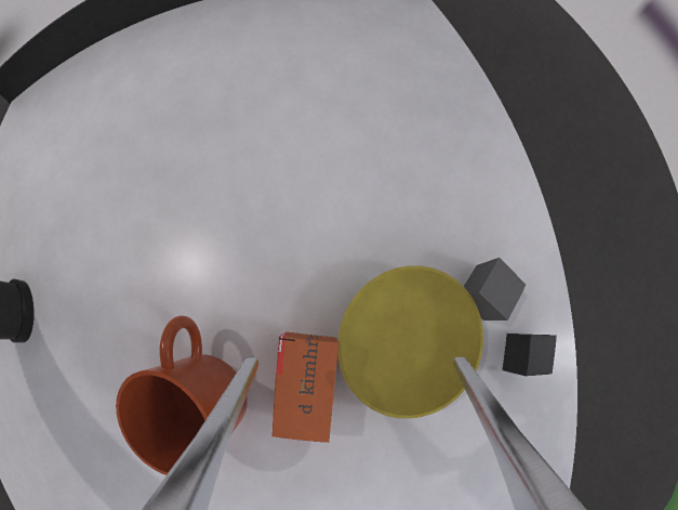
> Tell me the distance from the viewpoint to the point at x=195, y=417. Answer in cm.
About 21.0 centimeters
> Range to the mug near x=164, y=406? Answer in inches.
About 7.5 inches
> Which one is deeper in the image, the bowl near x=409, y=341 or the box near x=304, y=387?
The bowl
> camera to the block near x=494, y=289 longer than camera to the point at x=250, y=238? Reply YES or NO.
NO
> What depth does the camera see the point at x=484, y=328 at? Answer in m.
About 0.253 meters
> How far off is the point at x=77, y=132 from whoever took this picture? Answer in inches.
About 10.5 inches
